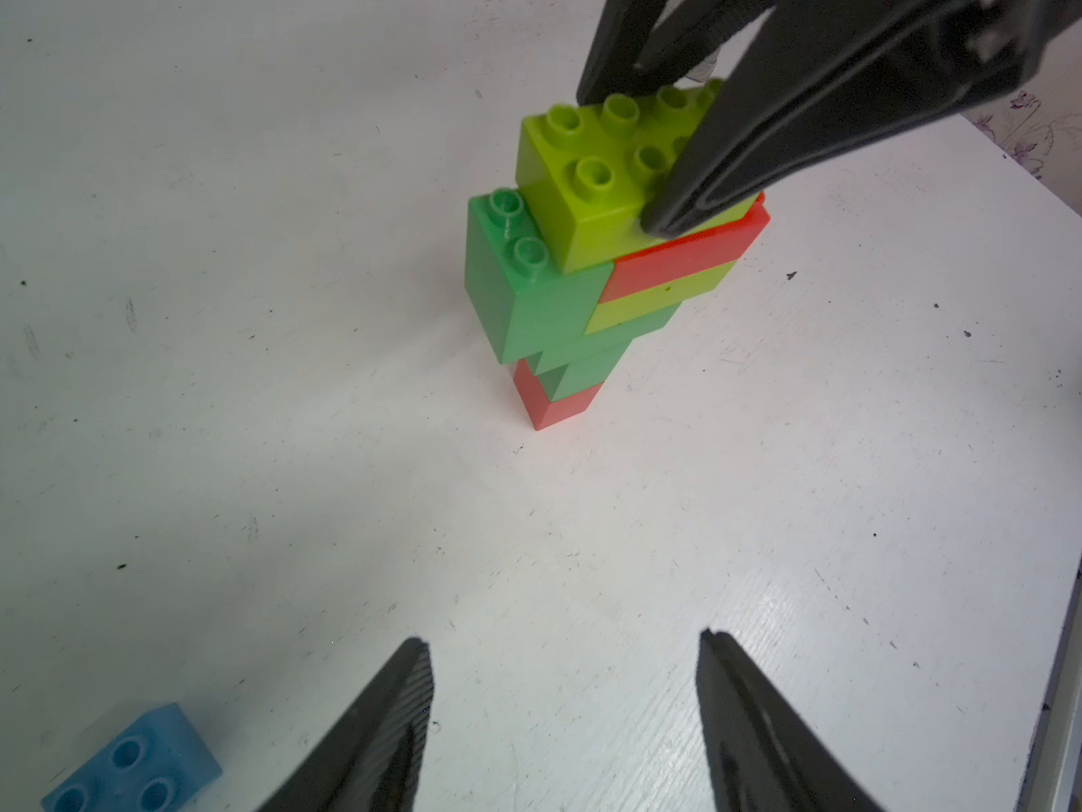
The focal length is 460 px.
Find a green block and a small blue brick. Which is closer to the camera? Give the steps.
Green block: pixel (532, 306), depth ≈ 12.6 cm
Small blue brick: pixel (153, 768), depth ≈ 15.1 cm
Depths: 12.6 < 15.1
Closer to the camera: green block
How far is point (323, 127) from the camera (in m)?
0.290
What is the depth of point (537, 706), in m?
0.202
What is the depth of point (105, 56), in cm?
27.1
